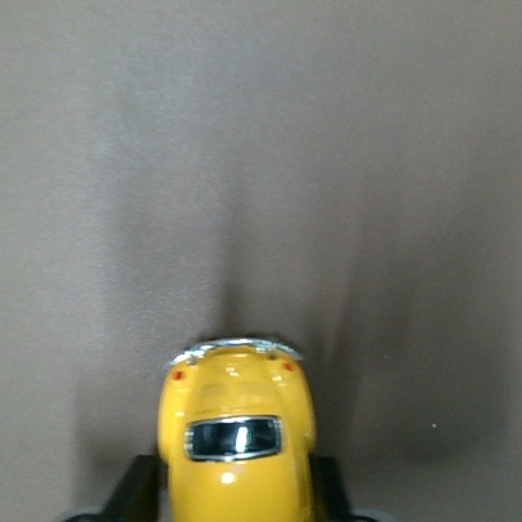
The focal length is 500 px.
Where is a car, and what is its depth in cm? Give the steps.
Location: (237, 424)
Endpoints: (168, 468), (308, 467)
Span in the image = √((308 - 168)² + (468 - 467)²) = 140 px
Actual span ≈ 3.9 cm
Depth = focal length · actual span / span in the image = 500 · 3.9 / 140 = 13.9 cm
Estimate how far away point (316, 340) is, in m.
0.163
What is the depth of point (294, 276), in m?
0.160
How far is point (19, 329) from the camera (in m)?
0.159
